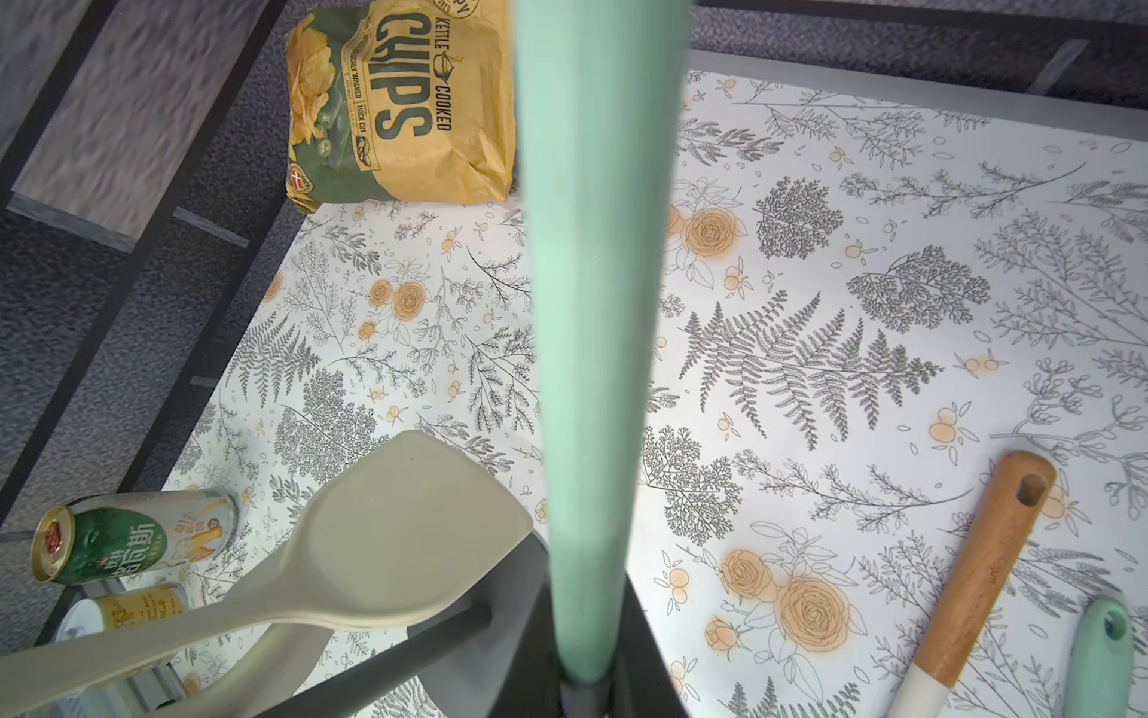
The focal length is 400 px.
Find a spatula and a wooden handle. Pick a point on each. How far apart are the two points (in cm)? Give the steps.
Spatula: at (372, 542), depth ≈ 17.3 cm
Wooden handle: at (1010, 504), depth ≈ 21.6 cm
Difference across the image ≈ 32.2 cm
Depth difference = 21.6 - 17.3 = 4.3 cm
Total distance = √(difference across the image² + depth difference²) = √(32.2² + 4.3²) = 32.5 cm
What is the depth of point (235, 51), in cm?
41.8
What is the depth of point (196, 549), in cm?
38.0
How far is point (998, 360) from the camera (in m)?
0.24
